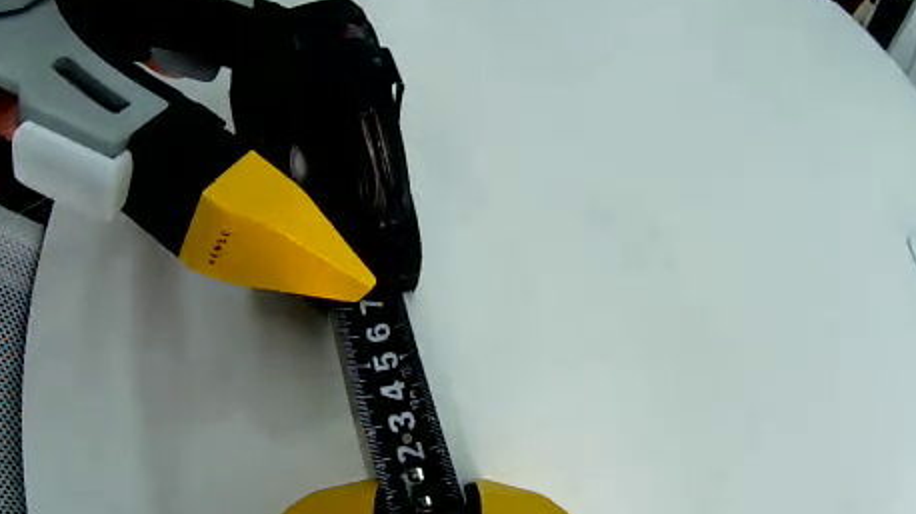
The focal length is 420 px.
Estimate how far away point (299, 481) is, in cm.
13.0
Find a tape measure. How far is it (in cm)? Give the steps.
Pixel: (391, 397)
Endpoints: (358, 422), (430, 400)
Size in pixels = √((430 - 358)² + (422 - 400)²) = 75 px
Actual size ≈ 2.1 cm
Depth = focal length · actual size / size in pixels = 420 · 2.1 / 75 = 11.8 cm
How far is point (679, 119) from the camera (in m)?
0.19
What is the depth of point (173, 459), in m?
0.13
